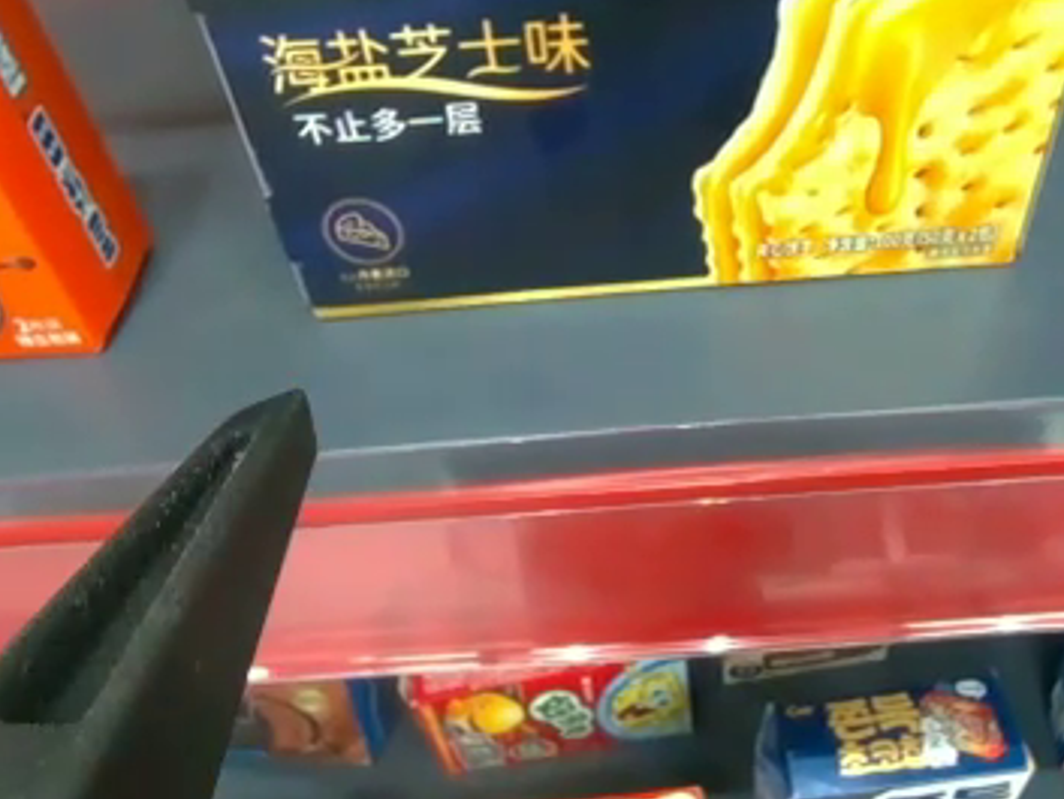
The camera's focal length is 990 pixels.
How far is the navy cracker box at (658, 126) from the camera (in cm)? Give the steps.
Real size ≈ 20.0 cm
Edge pixels: (242, 126), (1053, 126)
Apparent size = 1053 − 242 = 811 px
Depth = focal length × real size / apparent size = 990 × 20.0 / 811 = 24.4 cm
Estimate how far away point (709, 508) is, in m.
0.229
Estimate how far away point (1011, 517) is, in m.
0.228
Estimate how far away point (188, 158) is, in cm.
32.5
